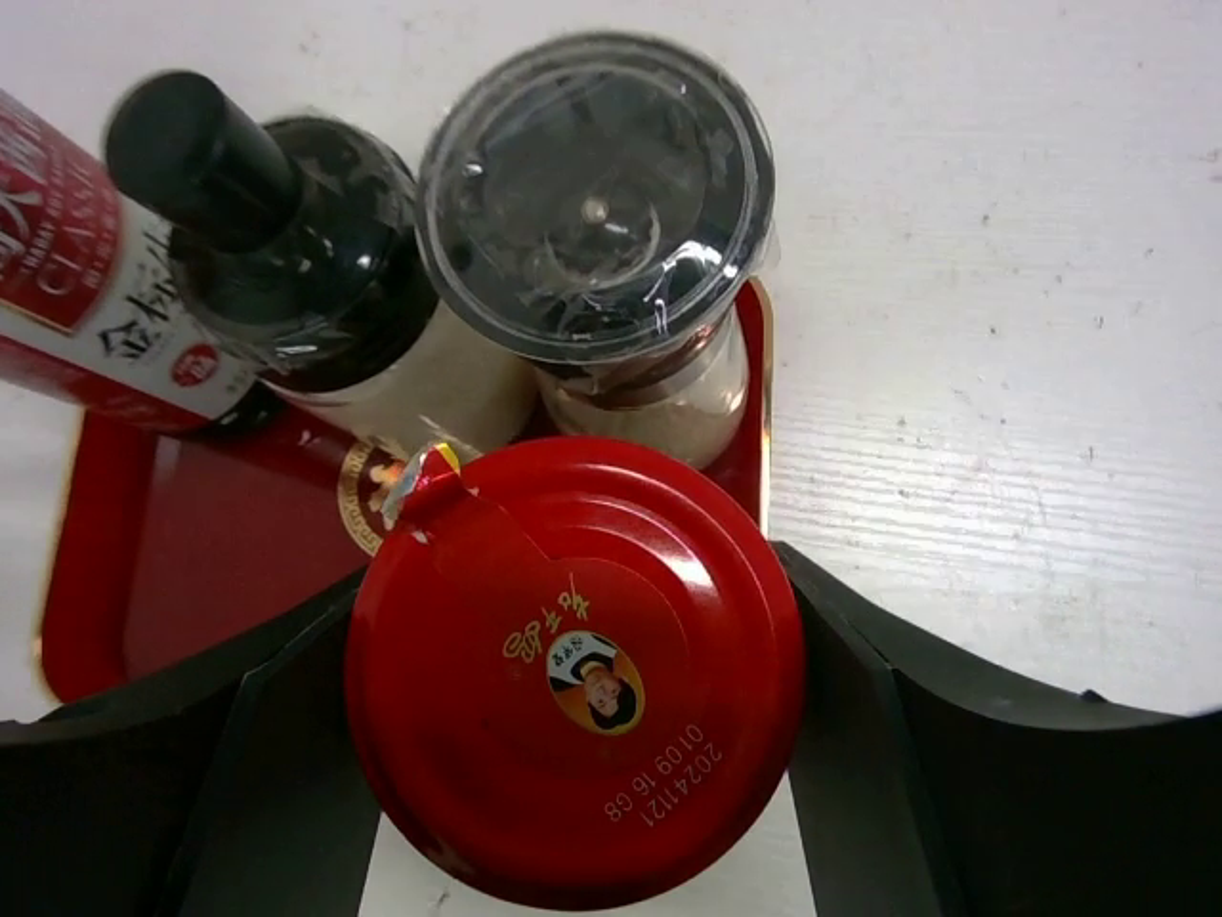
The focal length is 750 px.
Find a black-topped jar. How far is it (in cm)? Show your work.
Pixel: (596, 199)
Endpoints: (418, 215), (754, 264)
Span in pixels = √((754 - 418)² + (264 - 215)²) = 340 px
Real span ≈ 5.9 cm
Distance = focal length · real span / span in pixels = 750 · 5.9 / 340 = 13.0 cm
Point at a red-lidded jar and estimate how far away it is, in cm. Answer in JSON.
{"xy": [575, 644], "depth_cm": 9.8}
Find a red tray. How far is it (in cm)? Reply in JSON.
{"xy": [193, 543], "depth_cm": 26.6}
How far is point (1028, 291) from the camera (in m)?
0.249
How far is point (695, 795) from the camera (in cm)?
9.4
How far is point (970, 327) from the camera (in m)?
0.249
